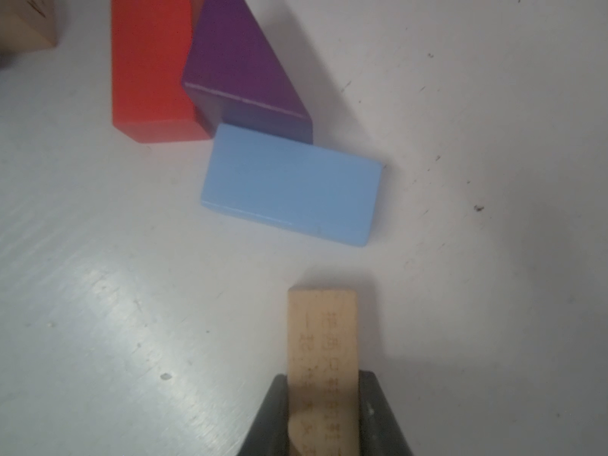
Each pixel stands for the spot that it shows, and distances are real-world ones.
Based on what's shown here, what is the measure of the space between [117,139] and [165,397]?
94 millimetres

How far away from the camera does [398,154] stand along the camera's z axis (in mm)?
106

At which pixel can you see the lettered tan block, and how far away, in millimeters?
[321, 331], 83 millimeters

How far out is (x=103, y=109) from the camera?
0.322 feet

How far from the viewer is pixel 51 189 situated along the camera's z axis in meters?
0.095

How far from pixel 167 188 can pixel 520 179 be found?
0.466 feet

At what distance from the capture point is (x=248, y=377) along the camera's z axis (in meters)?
0.094

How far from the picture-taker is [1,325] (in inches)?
3.53

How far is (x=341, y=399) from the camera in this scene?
0.263ft

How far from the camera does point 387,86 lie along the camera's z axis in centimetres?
10.9

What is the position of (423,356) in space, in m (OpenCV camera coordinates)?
(0.046, 0.046, 0.099)

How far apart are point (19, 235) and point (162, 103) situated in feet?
0.244

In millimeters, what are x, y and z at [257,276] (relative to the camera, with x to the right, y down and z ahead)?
(-18, 18, 97)

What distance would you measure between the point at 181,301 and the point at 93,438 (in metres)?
0.055

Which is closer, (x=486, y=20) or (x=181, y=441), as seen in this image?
(x=181, y=441)

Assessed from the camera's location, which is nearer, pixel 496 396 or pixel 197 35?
pixel 197 35

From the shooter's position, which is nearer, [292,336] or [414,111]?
[292,336]

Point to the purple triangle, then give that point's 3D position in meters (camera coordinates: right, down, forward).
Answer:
[238, 59], at (-0.020, -0.048, 0.078)

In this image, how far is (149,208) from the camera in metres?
0.097
